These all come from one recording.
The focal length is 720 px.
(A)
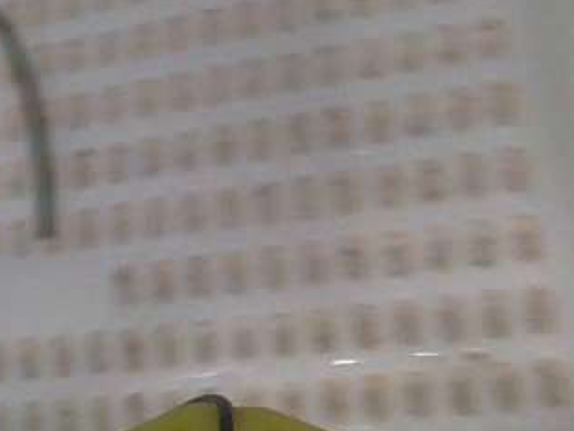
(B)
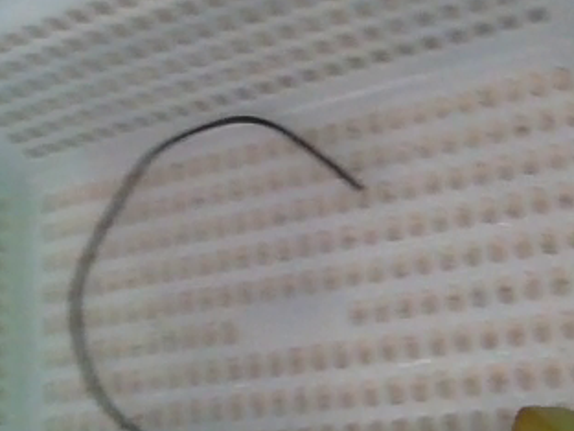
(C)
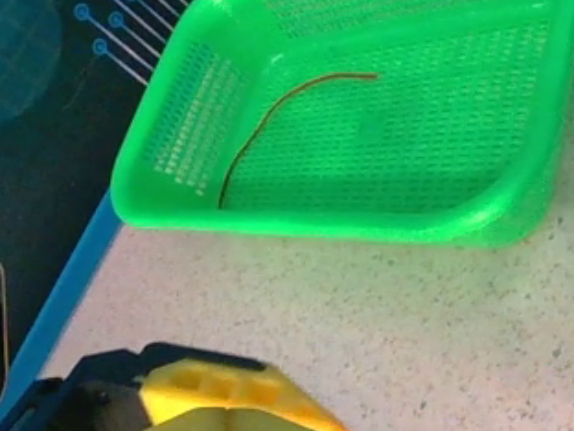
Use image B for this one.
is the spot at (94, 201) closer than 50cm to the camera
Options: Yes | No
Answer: Yes
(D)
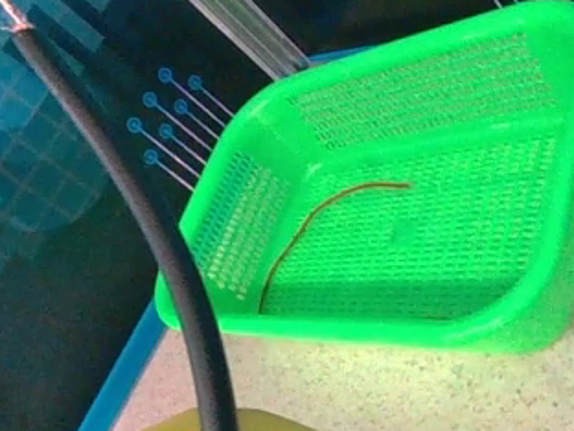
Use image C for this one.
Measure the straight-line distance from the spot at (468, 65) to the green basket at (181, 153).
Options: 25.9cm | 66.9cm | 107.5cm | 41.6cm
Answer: 25.9cm
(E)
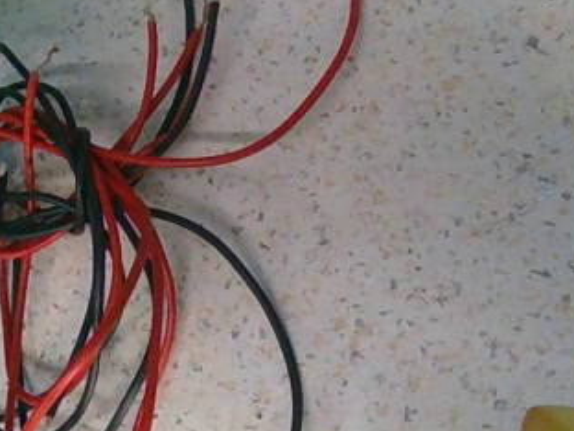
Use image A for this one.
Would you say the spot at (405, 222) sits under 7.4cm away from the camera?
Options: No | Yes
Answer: No
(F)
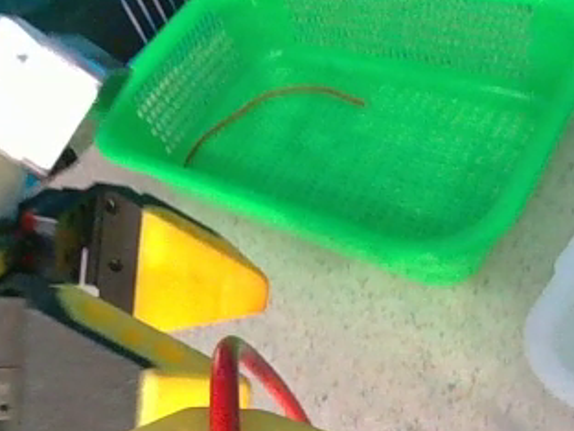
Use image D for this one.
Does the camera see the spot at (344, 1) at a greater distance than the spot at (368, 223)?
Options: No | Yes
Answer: Yes
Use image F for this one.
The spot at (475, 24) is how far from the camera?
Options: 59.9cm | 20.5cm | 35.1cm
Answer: 59.9cm
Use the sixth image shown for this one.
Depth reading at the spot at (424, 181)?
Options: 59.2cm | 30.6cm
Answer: 59.2cm
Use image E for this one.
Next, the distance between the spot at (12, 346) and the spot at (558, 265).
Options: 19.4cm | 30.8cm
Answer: 19.4cm
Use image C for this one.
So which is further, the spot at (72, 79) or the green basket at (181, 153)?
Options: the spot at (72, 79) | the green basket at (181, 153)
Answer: the spot at (72, 79)
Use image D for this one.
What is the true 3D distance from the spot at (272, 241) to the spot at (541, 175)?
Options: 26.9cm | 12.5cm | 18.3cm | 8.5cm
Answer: 26.9cm
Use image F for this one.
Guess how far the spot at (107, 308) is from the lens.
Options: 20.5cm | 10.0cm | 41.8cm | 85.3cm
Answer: 20.5cm
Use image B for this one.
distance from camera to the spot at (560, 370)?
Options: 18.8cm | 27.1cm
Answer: 27.1cm
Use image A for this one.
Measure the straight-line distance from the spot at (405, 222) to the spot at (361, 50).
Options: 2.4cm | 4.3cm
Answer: 4.3cm
